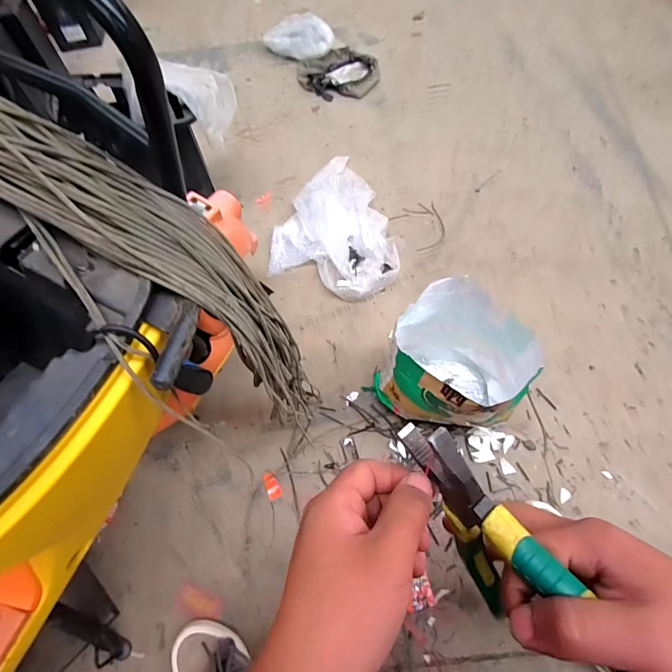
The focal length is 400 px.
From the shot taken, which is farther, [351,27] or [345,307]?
[351,27]

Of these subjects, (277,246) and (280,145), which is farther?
(280,145)

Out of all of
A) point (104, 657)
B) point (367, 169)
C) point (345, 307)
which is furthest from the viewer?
point (367, 169)

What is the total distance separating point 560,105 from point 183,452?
1.631m

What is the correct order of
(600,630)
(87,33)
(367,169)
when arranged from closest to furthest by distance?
(600,630) → (367,169) → (87,33)

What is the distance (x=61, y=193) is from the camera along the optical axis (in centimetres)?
32.4

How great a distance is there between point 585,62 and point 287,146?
1197 millimetres

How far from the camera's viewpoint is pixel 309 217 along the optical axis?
1097 mm

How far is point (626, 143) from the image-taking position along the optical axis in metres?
1.273

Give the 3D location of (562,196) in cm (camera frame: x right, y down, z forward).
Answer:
(65.0, -40.0, 115.4)

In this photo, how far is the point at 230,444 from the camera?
823 mm

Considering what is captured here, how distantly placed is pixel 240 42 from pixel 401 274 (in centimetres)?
147.6

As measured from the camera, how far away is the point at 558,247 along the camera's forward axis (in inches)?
41.04

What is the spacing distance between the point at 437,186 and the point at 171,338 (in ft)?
3.493

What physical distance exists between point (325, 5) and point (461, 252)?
154.3 centimetres

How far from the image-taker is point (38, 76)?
317mm

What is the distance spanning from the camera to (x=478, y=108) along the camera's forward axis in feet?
4.562

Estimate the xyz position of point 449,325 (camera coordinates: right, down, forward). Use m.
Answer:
(0.227, -0.020, 0.799)

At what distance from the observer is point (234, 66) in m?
1.638

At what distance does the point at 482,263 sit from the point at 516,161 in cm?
44.5

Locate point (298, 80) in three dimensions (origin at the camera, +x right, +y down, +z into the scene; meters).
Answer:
(-0.144, -0.976, 1.551)

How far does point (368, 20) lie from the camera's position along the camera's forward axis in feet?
5.828

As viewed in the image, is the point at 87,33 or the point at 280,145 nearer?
the point at 280,145
